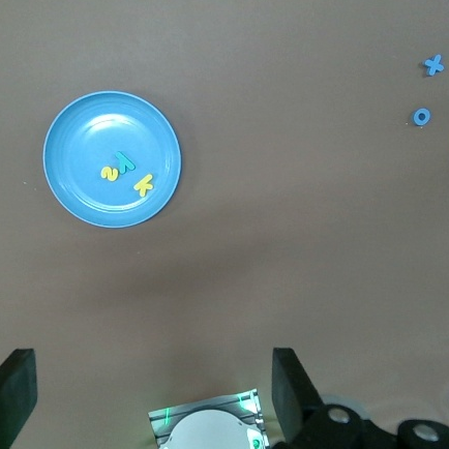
The blue plate width?
1. 196 mm
2. 45 mm
3. 94 mm
4. 21 mm
1.
Need depth of the blue plate from the camera.
1. 590 mm
2. 1205 mm
1.
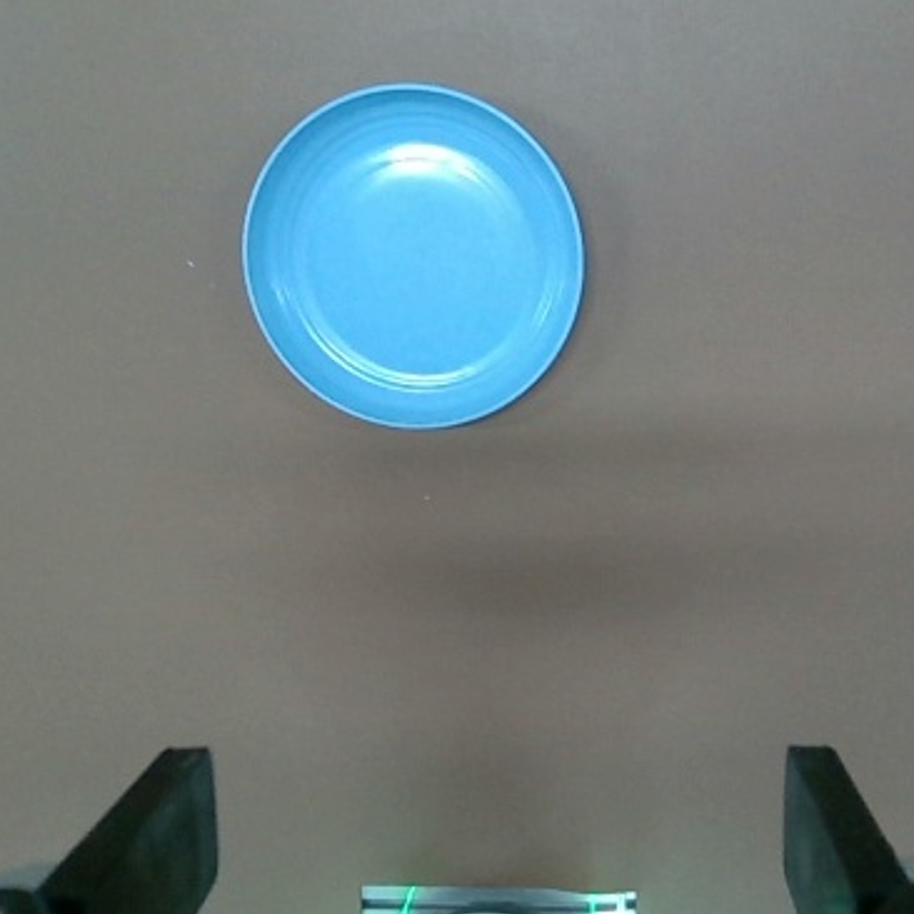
Need depth of the blue plate from the camera.
1. 1128 mm
2. 570 mm
2.
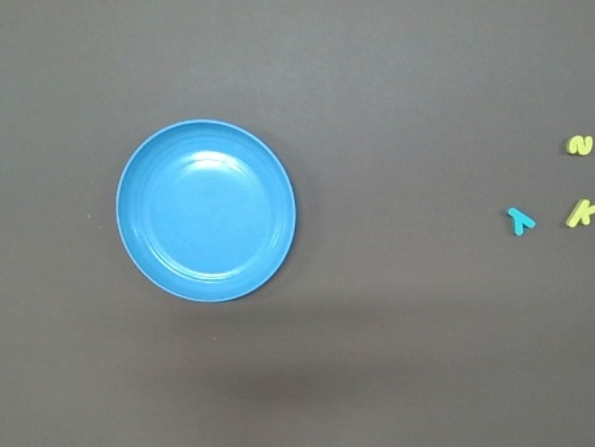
Need depth of the blue plate from the camera.
1. 1127 mm
2. 566 mm
2.
